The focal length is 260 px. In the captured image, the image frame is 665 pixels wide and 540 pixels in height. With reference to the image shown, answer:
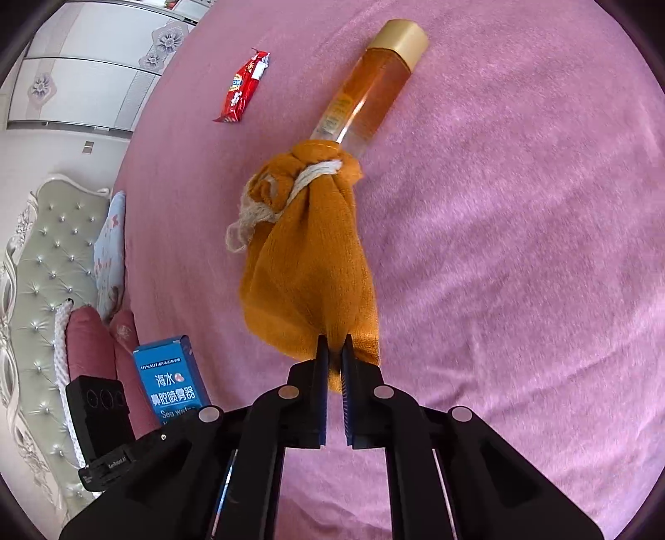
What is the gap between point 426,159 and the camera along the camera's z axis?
0.13 m

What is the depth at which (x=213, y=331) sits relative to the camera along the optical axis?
11.24 inches

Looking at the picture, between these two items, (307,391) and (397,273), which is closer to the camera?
(307,391)

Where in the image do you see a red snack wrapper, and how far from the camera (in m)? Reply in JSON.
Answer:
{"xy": [243, 87], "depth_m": 0.222}

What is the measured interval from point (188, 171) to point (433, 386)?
1.373 ft

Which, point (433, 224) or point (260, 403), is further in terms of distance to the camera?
point (433, 224)

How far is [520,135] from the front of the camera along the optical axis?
0.10 metres

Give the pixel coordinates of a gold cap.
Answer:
[401, 40]

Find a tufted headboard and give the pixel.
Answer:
(45, 266)

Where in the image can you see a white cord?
[315,175]

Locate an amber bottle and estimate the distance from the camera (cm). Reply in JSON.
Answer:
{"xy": [369, 91], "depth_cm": 13.4}

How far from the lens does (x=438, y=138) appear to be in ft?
0.42

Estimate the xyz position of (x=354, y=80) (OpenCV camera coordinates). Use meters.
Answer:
(0.016, -0.138, 0.138)

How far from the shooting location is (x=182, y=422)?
0.07 m

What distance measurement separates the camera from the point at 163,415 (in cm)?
18.9

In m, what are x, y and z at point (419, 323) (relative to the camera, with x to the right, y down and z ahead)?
(0.051, 0.026, 0.141)

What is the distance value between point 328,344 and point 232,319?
0.550ft

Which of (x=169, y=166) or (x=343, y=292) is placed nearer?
(x=343, y=292)

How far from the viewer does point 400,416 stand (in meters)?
0.07

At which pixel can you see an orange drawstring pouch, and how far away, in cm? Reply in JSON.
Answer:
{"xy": [307, 266], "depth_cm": 13.7}

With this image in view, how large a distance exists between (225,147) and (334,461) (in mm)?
356

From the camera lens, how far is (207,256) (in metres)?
0.28

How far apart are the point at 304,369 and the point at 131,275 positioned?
802 mm
